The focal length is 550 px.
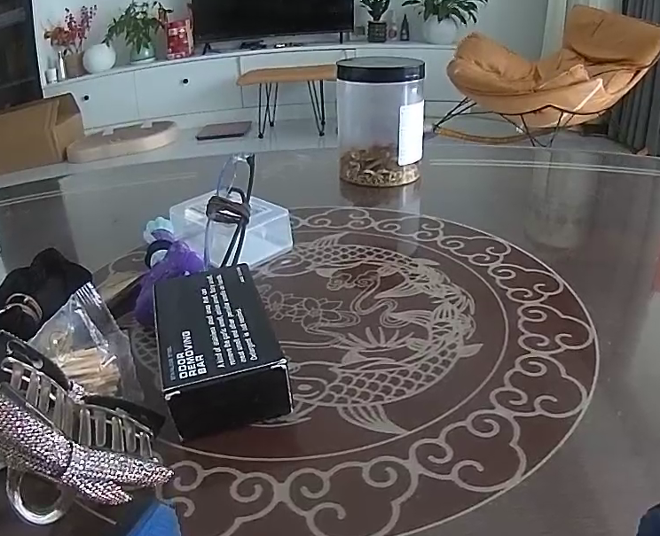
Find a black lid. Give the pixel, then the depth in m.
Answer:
[381, 73], 0.480 m

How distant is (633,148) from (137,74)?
8.586ft

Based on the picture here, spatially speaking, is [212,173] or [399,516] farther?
[212,173]

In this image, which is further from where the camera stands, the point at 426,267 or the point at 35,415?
the point at 426,267

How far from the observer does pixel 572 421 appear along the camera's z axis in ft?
0.797

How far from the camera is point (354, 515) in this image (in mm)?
207

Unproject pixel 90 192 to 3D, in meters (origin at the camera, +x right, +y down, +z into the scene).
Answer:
(-0.276, -0.093, 0.584)

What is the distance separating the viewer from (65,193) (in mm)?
597

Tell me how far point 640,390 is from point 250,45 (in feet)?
9.775

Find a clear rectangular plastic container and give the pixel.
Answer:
[271, 235]

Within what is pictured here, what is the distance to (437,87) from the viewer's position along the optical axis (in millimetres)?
2779

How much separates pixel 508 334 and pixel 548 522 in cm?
13.5

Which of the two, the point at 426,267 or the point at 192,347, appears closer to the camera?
the point at 192,347

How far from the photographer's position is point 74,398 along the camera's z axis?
0.219m

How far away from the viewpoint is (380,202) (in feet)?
1.619

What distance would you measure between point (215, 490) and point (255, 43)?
9.804 ft

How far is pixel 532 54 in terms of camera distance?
2.796 m

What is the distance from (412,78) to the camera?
48.9 cm

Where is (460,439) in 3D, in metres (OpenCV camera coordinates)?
(0.060, 0.079, 0.240)
